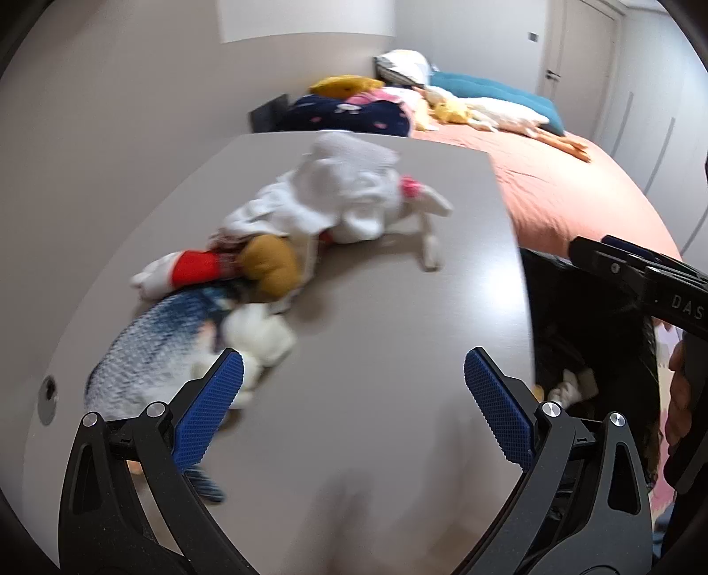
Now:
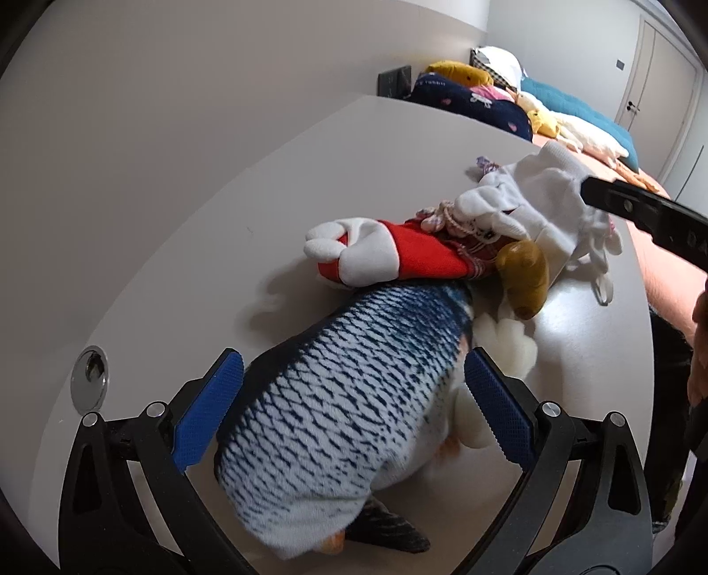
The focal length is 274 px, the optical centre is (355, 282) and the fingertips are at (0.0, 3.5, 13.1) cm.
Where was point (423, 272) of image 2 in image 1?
[186, 281]
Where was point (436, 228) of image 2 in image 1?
[213, 246]
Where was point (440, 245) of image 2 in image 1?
[207, 259]
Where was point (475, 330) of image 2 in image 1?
[230, 317]
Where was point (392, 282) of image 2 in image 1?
[171, 293]
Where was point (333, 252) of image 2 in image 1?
[138, 280]
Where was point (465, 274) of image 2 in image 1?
[218, 276]
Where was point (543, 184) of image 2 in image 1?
[309, 178]
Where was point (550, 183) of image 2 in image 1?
[313, 175]
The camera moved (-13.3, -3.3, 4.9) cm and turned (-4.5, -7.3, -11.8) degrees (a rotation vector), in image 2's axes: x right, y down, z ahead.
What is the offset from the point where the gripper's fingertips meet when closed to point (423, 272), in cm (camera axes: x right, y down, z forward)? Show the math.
In image 1: (186, 281)
Lens distortion: too large to triangulate
Depth ≈ 13.8 cm
Right of the camera = (x - centre x) · depth / focal length = (423 - 355) · 13.8 / 274 = 3.4 cm
Down from the camera = (y - centre y) · depth / focal length = (272 - 282) · 13.8 / 274 = -0.5 cm
Offset = (right, down, depth) - fingertips = (3.4, -0.5, 13.8) - (0.0, 3.5, 13.1) = (3.4, -4.0, 0.7) cm
Would closing now pinch that exact spot? no
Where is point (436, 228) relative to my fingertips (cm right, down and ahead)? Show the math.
In image 1: (213, 246)
Lens distortion: too large to triangulate
Depth ≈ 16.4 cm
Right of the camera ≈ 5.1 cm
Down from the camera ≈ -3.4 cm
Offset = (right, down, depth) - fingertips = (5.1, -3.4, 16.4) - (0.0, 3.5, 13.1) = (5.1, -6.9, 3.3) cm
Would closing now pinch that exact spot? no
